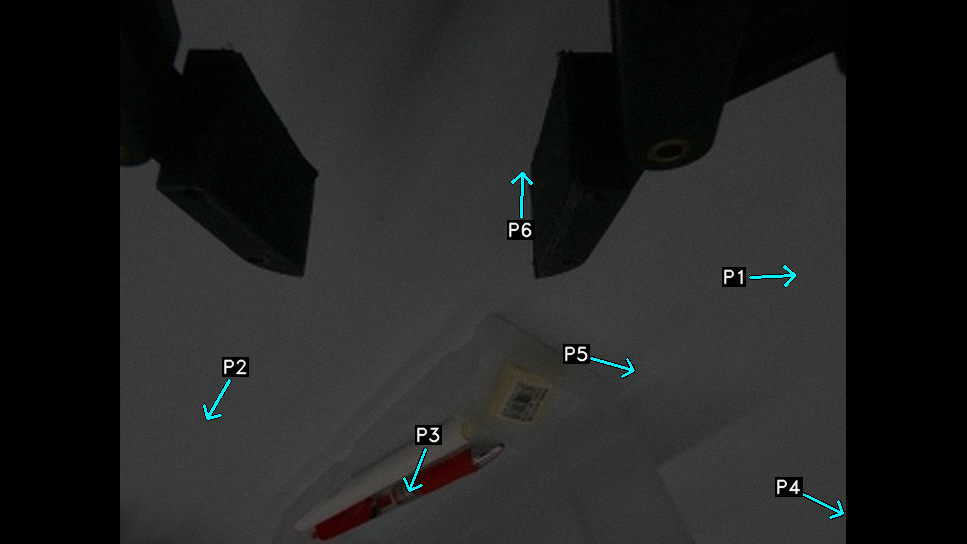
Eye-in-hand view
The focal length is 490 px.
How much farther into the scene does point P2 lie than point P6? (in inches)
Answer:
3.1 inches
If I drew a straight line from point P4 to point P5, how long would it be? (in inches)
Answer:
7.0 inches
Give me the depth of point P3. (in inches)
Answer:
10.0 inches
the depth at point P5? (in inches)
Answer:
8.5 inches
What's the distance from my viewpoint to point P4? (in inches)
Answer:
11.1 inches
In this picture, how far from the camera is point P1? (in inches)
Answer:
7.3 inches
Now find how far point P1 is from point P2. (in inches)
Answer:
10.6 inches
